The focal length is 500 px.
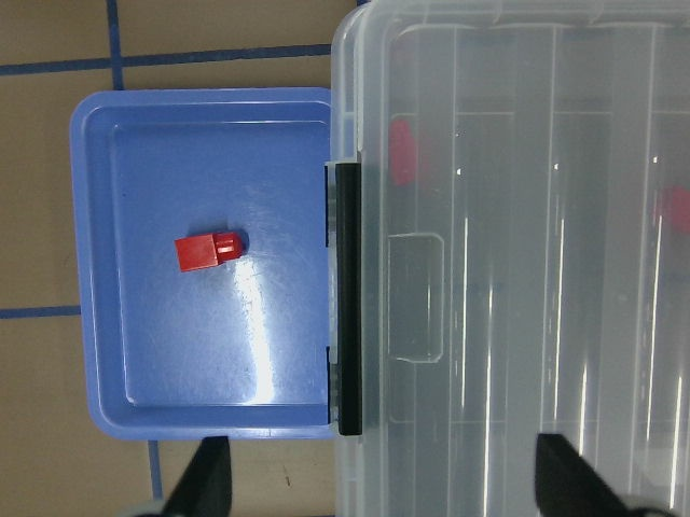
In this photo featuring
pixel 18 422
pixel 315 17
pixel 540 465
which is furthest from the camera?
pixel 18 422

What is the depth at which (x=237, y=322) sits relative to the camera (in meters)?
0.502

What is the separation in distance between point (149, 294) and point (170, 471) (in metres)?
0.188

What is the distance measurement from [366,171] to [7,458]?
1.645ft

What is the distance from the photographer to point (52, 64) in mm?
483

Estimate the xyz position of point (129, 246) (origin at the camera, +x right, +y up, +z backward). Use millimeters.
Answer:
(-219, 12, -496)

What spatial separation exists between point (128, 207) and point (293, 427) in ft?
0.888

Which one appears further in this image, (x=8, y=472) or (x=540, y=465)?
(x=8, y=472)

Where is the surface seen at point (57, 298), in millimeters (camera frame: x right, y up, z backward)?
(-296, -42, -505)

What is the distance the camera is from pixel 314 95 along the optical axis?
45.3 cm

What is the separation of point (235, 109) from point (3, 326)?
327mm

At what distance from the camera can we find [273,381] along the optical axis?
507mm

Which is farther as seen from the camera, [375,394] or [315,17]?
[315,17]

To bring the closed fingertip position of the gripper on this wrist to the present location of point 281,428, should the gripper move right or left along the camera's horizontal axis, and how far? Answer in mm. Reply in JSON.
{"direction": "left", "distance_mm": 78}

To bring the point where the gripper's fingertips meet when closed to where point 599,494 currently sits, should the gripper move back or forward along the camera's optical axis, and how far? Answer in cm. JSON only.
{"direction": "back", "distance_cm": 4.9}

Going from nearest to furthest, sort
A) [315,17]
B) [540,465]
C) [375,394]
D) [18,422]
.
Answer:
[540,465]
[375,394]
[315,17]
[18,422]

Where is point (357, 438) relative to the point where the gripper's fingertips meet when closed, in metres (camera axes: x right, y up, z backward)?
(-0.007, -0.062, -0.172)

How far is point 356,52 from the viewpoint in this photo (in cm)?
31.2

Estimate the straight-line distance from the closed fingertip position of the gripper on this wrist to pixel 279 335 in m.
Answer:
0.352

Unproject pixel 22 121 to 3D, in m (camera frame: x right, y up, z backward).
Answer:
(-0.322, 0.135, -0.488)

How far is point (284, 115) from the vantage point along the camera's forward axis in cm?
47.4

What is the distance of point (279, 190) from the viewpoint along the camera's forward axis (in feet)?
1.606

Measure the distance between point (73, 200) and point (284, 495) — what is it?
36.1 centimetres

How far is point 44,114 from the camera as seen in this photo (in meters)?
0.487

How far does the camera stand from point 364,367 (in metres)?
0.328

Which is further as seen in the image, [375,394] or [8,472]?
[8,472]

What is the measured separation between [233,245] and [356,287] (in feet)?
0.642
